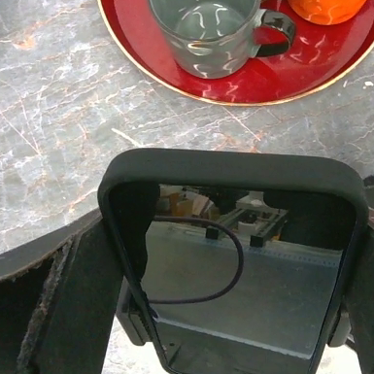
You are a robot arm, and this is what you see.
What's the spacing between the jaw tips and the phone at pixel (x=240, y=319)?
Answer: About 1.8 inches
